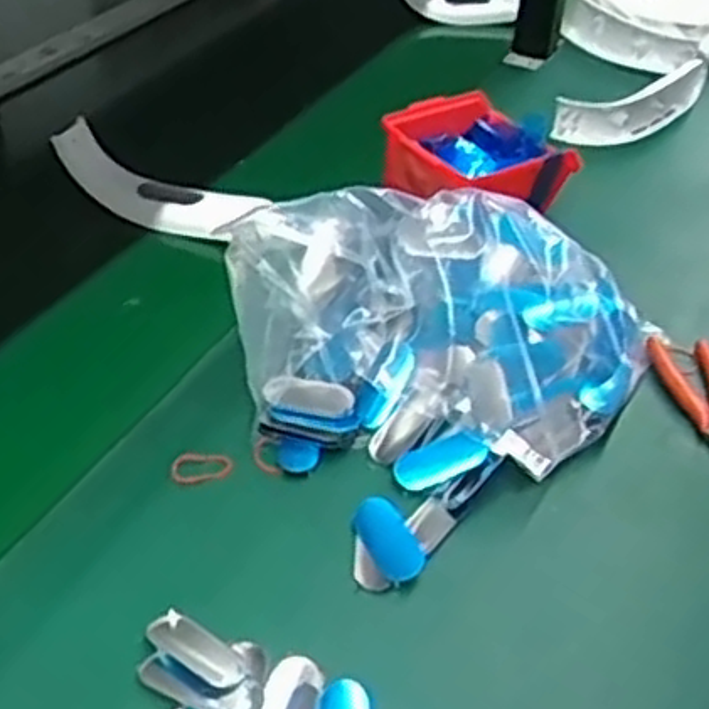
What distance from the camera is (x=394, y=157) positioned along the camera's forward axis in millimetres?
849

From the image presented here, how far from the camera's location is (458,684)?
0.51 metres

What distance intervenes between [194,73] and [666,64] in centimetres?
88.6

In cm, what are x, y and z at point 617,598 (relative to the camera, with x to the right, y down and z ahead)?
(14.5, 13.4, 56.7)

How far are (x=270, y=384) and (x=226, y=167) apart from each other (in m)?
1.26

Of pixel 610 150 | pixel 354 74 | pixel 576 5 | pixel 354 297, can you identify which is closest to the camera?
pixel 354 297

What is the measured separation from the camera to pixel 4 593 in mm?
537

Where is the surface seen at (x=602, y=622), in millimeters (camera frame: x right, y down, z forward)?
(133, 143, 551)

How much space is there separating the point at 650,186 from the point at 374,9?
602 mm

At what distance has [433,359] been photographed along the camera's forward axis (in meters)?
0.64

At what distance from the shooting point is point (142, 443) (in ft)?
2.02

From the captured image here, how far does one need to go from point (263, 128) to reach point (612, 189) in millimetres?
941

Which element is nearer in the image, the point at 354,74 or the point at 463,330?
the point at 463,330

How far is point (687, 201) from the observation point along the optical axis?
90.3 cm

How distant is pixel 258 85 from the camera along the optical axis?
5.398ft

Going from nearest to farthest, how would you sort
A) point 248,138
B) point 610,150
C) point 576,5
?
1. point 610,150
2. point 576,5
3. point 248,138

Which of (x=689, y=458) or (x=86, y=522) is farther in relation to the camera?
(x=689, y=458)

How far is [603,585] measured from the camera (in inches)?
22.53

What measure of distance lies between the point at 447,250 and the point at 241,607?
0.791 ft

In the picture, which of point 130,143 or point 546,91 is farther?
point 130,143

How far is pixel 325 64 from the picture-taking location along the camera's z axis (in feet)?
5.00

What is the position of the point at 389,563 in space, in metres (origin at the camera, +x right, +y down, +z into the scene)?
(0.019, 0.114, 0.564)

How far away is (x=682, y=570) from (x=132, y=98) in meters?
1.49
